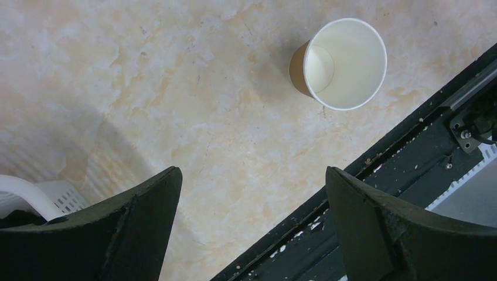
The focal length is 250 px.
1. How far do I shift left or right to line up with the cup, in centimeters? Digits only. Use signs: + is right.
11.0
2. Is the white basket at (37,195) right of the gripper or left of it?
left
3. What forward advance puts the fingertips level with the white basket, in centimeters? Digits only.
1.8
